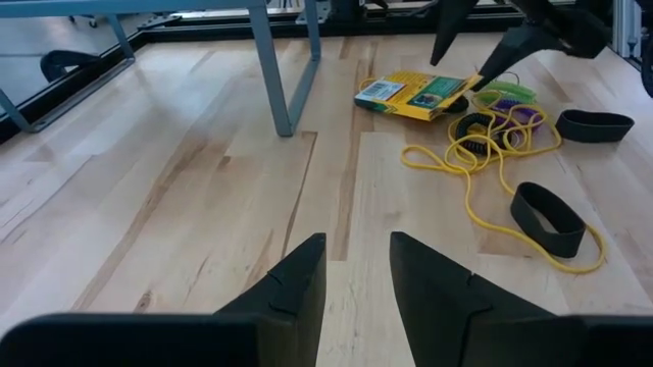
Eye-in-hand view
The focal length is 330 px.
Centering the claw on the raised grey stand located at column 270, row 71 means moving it six centimetres to the left and five centimetres up.
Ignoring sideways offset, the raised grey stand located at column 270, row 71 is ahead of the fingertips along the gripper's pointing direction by twenty-one centimetres.
